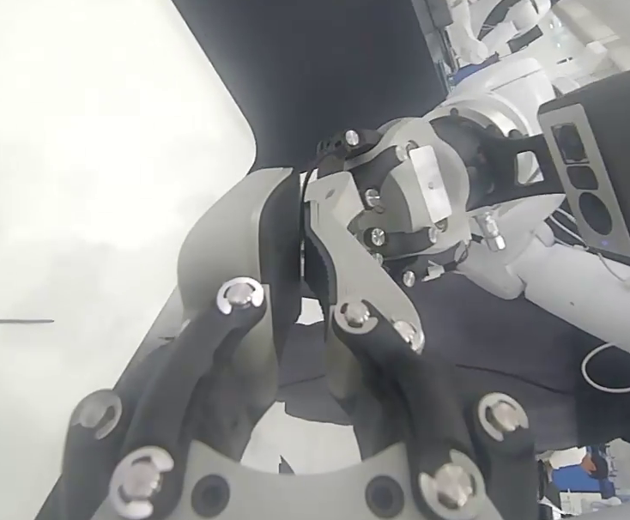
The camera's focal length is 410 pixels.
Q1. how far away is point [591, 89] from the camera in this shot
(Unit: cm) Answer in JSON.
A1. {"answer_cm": 13.6}

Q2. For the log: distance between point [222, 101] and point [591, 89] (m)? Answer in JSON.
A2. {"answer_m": 0.499}

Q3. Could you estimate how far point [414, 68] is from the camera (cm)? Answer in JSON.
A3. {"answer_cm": 72.6}

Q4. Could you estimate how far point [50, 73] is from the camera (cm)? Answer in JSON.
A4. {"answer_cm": 33.7}

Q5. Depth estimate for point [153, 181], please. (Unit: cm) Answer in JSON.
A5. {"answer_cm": 42.4}

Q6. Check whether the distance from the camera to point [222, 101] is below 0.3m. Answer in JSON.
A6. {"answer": false}

